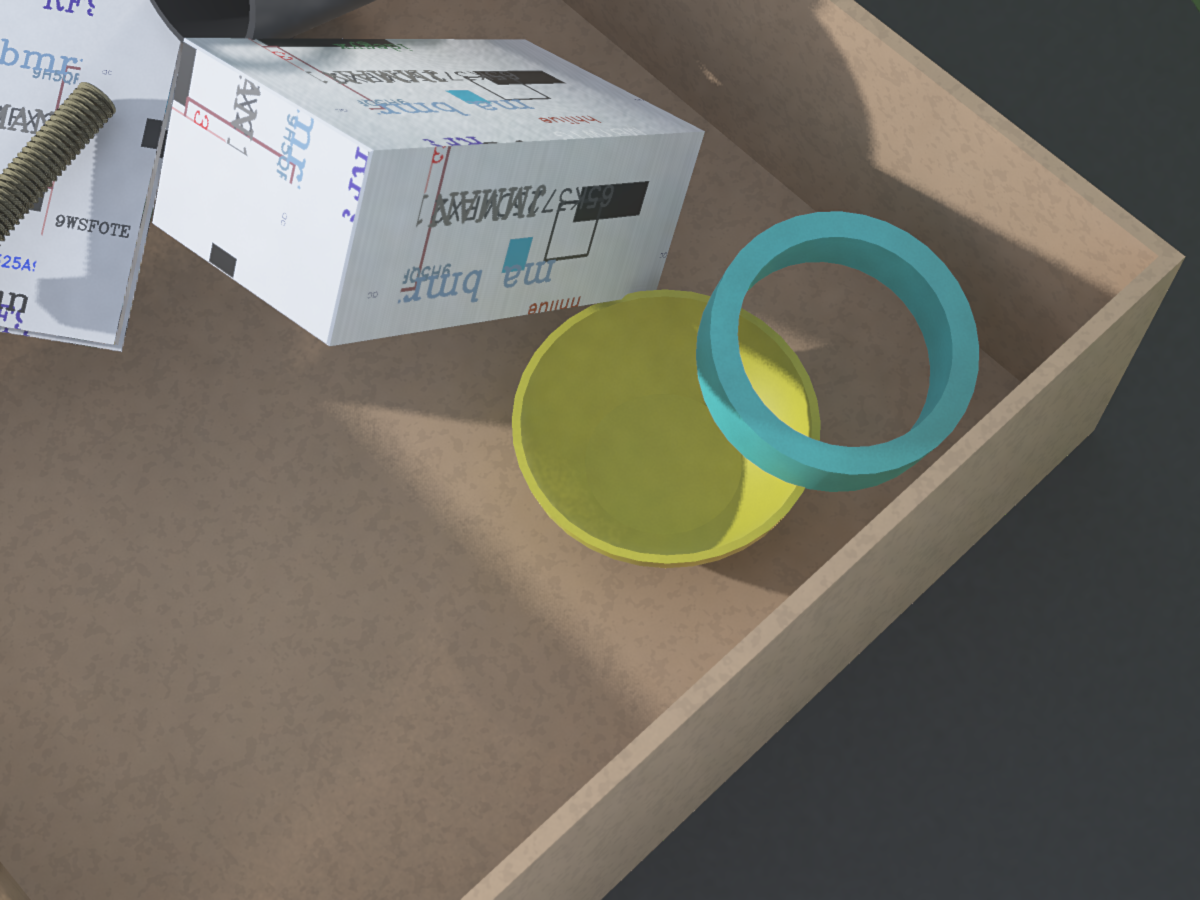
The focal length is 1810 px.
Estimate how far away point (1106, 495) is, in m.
0.670
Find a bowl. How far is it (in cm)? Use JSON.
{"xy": [652, 432], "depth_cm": 67.4}
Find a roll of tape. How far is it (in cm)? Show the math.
Pixel: (895, 270)
Endpoints: (737, 449), (933, 253)
Size in the image = sqrt((933 - 737)**2 + (449 - 253)**2) = 277 px
Real size ~ 9.8 cm
Depth = focal length * real size / size in the image = 1810 * 9.8 / 277 = 64.0 cm
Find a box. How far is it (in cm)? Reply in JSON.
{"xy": [417, 180], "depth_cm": 55.1}
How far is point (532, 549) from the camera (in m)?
0.657
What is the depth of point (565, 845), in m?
0.504
